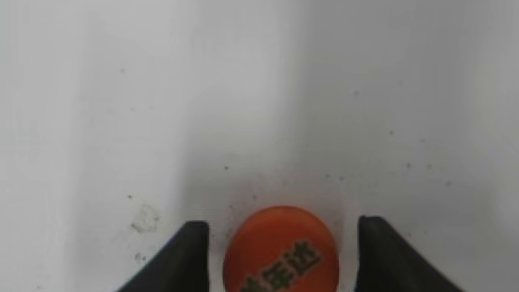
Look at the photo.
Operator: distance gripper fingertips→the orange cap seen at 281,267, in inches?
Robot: 0.5 in
